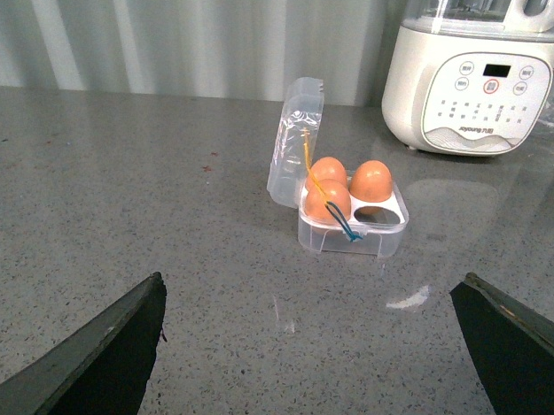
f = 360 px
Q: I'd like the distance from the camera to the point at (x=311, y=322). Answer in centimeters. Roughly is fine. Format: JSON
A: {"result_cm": 25}
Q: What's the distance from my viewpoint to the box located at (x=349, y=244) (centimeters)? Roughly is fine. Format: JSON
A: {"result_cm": 31}
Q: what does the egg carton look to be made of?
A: It looks like clear plastic.
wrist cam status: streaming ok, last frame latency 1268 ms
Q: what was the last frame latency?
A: The last frame latency was 1268 ms.
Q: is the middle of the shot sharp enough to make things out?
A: Yes, the middle of the image is reasonably sharp and easy to make out.
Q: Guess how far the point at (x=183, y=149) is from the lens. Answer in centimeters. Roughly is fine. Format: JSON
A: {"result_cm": 51}
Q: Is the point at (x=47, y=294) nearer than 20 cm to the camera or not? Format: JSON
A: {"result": false}
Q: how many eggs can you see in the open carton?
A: Three eggs are visible in the carton.
